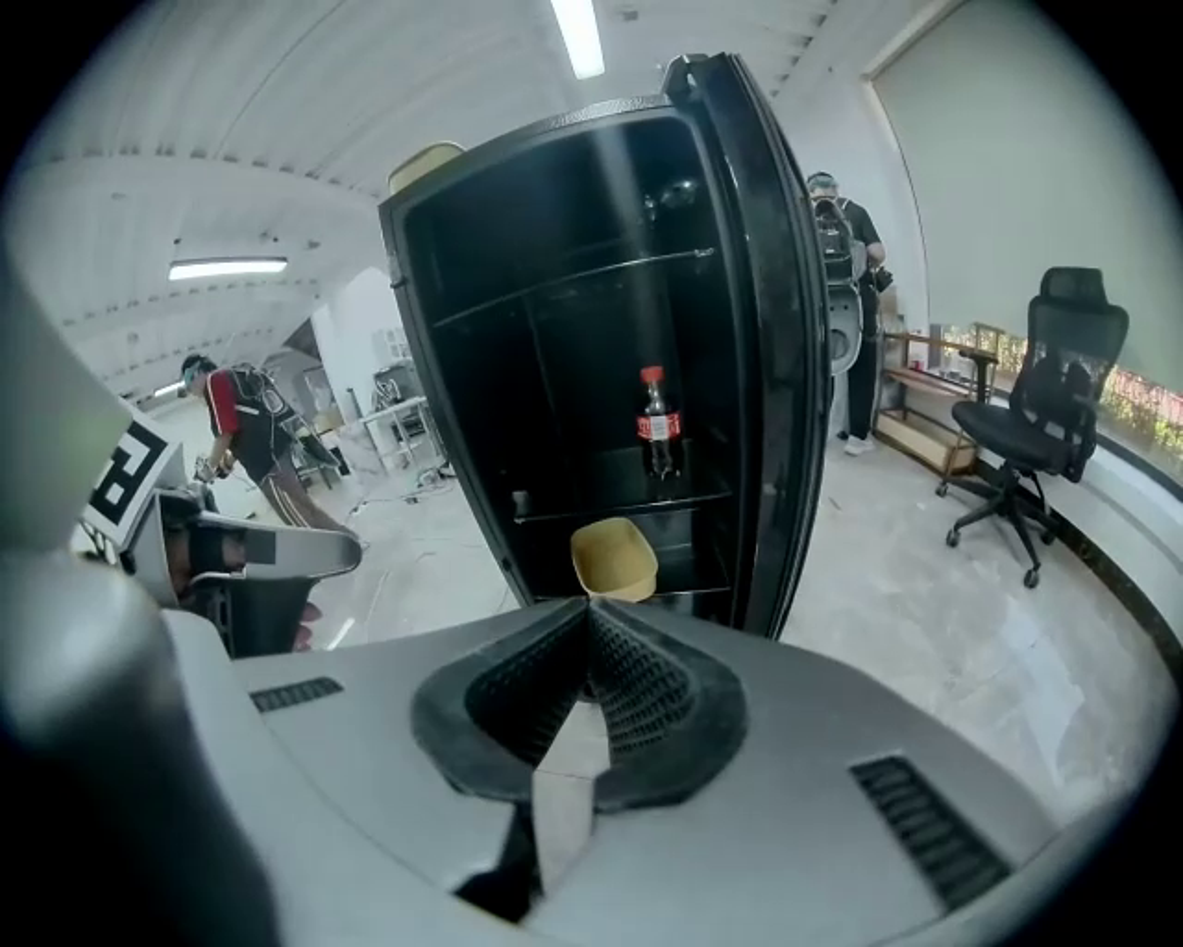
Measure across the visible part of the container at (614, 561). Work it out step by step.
True span ≈ 11.8 cm
Opposite edges: (577, 575), (651, 550)
Span in the image = √((651 - 577)² + (575 - 550)²) = 78 px
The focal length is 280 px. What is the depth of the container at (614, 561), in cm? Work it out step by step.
Depth = focal length · true span / span in the image = 280 · 11.8 / 78 = 42.4 cm
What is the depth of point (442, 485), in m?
2.192
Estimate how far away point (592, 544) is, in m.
0.460
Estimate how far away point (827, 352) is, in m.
0.170
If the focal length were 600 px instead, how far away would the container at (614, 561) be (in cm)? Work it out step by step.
Depth = focal length · true span / span in the image = 600 · 11.8 / 78 = 90.8 cm
